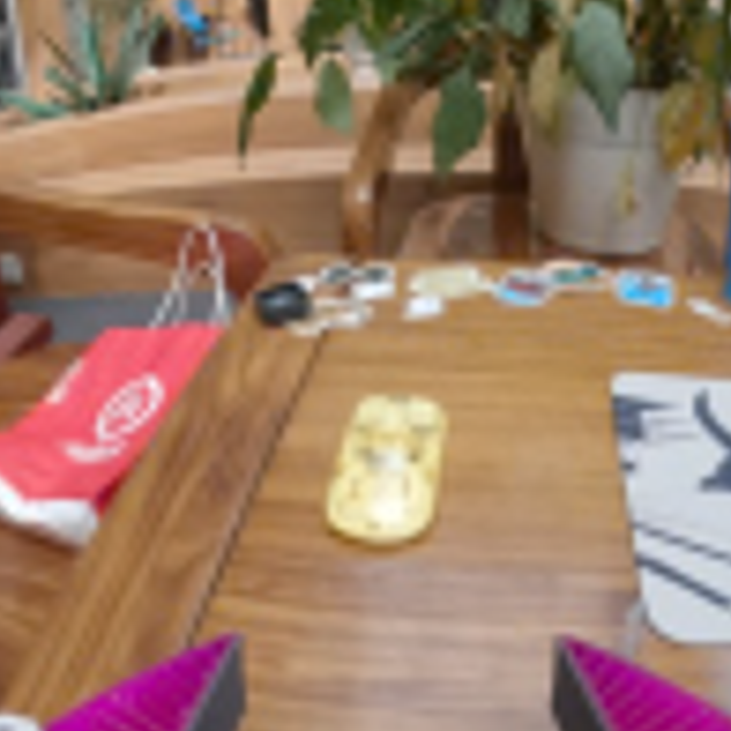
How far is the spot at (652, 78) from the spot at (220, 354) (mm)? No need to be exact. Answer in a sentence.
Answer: The estimated distance from the spot at (220, 354) to the spot at (652, 78) is 734 millimeters.
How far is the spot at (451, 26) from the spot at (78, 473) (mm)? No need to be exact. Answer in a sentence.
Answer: The estimated distance from the spot at (78, 473) to the spot at (451, 26) is 835 millimeters.
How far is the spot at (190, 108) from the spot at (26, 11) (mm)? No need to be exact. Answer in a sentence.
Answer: The estimated distance from the spot at (26, 11) to the spot at (190, 108) is 3944 millimeters.
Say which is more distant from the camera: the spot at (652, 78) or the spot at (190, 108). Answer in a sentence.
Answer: Between the spot at (190, 108) and the spot at (652, 78), the one that lies farther from the camera is the spot at (190, 108).
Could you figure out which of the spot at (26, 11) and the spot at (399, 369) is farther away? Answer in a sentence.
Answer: Given the spot at (26, 11) and the spot at (399, 369), the farther one from the lens is the spot at (26, 11).
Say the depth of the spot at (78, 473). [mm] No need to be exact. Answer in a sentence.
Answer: The depth of the spot at (78, 473) is 553 millimeters.
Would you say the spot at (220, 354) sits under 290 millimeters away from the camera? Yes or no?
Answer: no
